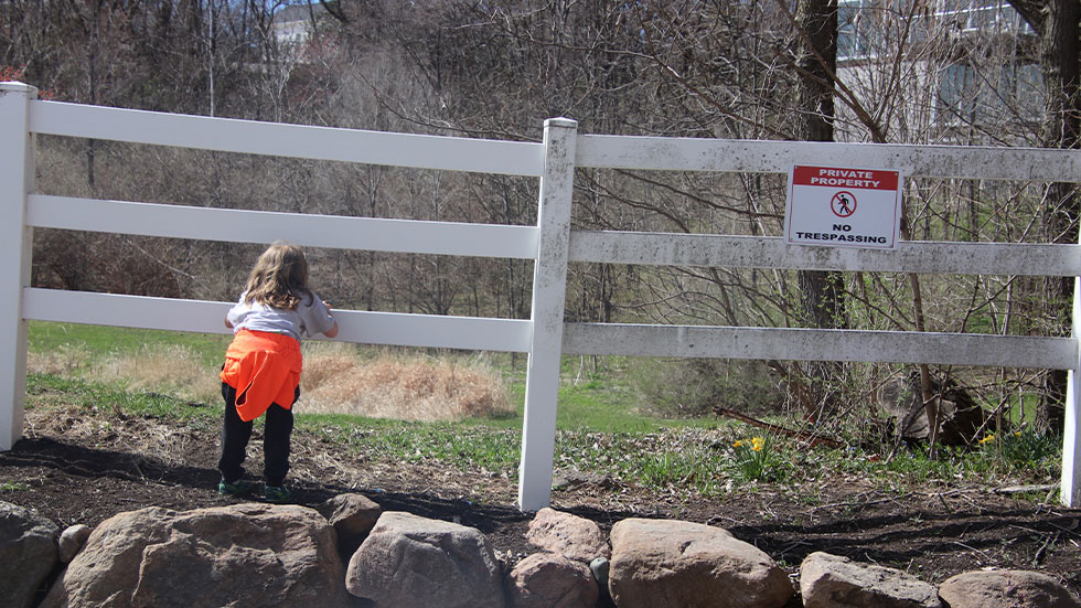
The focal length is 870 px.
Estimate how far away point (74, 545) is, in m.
3.309
